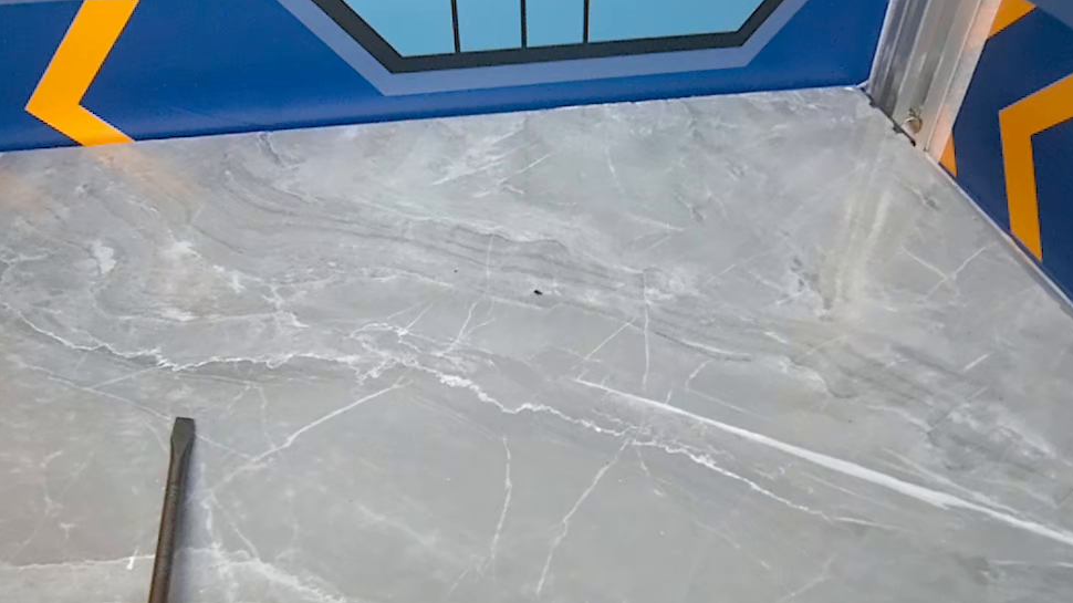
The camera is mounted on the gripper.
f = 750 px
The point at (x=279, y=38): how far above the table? 0.030 m
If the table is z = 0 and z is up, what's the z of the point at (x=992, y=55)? 0.025 m
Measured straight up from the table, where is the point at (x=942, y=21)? 0.029 m
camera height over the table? 0.183 m
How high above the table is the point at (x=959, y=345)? 0.000 m
